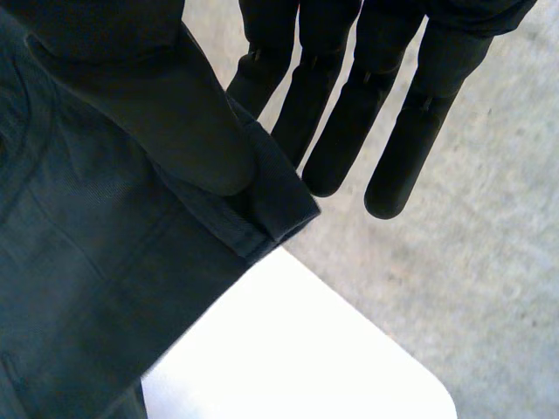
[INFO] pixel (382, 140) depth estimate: 62.4 centimetres
